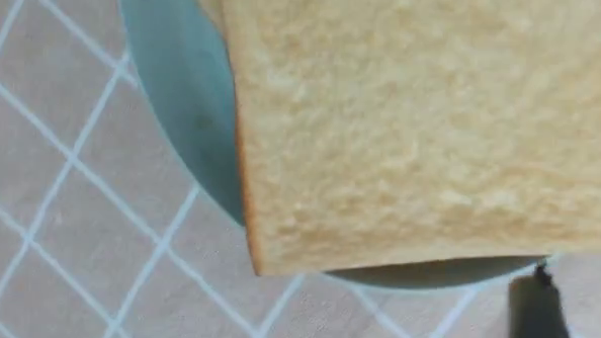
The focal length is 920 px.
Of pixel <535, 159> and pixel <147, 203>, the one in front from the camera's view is pixel <535, 159>.
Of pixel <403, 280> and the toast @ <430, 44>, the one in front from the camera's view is the toast @ <430, 44>.
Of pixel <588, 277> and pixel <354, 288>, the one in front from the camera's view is pixel <588, 277>.
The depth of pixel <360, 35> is 235 millimetres.
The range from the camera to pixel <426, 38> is 226 millimetres.
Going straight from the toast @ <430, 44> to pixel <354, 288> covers 103 millimetres.
